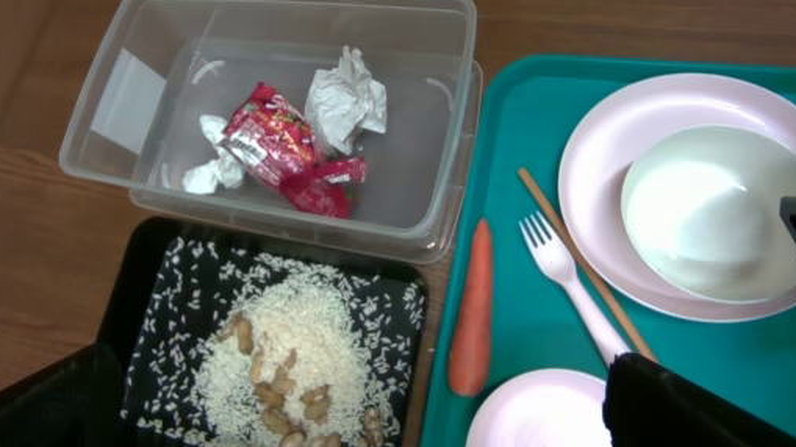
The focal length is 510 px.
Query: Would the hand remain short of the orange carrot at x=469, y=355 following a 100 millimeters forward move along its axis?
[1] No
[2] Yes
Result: [2]
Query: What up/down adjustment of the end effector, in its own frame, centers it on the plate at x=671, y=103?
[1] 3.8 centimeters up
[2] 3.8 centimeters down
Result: [2]
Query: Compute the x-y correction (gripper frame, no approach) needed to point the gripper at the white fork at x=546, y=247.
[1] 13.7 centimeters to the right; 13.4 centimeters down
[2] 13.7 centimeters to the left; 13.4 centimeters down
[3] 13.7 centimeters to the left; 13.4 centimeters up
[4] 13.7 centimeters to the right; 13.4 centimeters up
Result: [1]
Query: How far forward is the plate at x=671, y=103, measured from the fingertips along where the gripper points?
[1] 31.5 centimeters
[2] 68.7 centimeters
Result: [1]
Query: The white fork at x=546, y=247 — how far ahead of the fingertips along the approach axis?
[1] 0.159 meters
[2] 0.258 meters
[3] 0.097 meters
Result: [2]
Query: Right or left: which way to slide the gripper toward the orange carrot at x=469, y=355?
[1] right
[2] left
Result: [1]
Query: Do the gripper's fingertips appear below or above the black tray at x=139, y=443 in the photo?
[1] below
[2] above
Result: [2]
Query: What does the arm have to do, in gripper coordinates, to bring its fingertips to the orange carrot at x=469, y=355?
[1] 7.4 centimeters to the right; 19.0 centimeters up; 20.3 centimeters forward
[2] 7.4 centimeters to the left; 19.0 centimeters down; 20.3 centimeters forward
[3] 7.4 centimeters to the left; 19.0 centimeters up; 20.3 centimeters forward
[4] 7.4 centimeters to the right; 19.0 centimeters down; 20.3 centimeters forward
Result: [4]
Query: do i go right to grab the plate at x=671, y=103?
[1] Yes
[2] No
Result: [1]
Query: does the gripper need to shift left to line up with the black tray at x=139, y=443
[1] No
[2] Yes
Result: [2]
